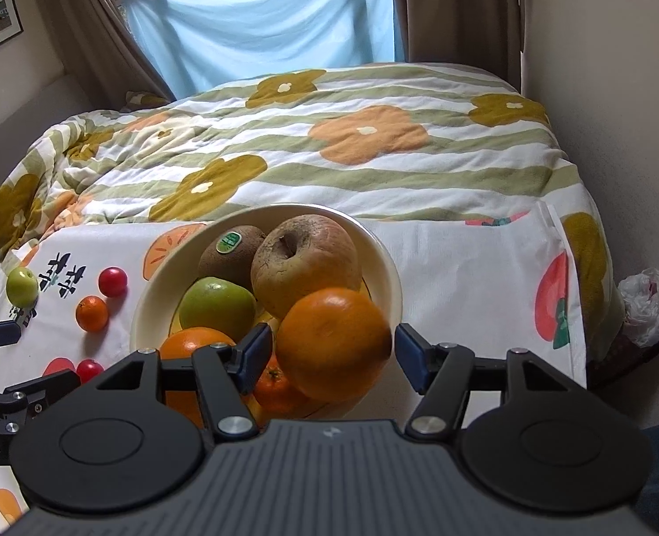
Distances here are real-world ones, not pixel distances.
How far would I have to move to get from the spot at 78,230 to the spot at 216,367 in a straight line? 48.2 centimeters
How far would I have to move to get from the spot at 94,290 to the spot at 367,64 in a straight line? 112.8 centimeters
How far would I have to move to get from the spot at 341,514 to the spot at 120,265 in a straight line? 37.1 centimeters
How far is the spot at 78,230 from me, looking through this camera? 39.7 centimeters
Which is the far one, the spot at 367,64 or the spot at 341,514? the spot at 367,64
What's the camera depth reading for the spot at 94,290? 30.2 centimeters
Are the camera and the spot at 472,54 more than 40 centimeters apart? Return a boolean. true
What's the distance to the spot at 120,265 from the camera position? 32.0 centimeters
